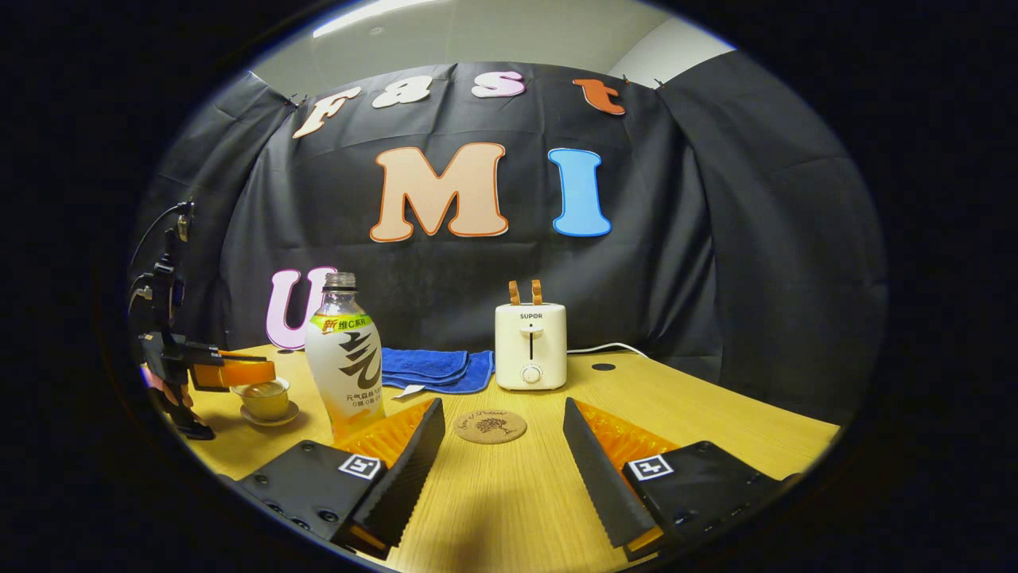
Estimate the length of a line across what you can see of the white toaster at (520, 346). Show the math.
Actual span ≈ 12.1 cm
Opposite edges: (495, 346), (566, 346)
Span in pixels = 566 - 495 = 71 px
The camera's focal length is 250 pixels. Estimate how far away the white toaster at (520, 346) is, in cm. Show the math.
Distance from the camera = focal length * actual span / span in pixels = 250 * 12.1 / 71 = 42.6 cm
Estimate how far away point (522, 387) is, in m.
0.403
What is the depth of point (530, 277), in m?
0.643
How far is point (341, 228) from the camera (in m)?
0.616
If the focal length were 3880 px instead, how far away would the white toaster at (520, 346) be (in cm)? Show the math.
Distance from the camera = focal length * actual span / span in pixels = 3880 * 12.1 / 71 = 661.2 cm
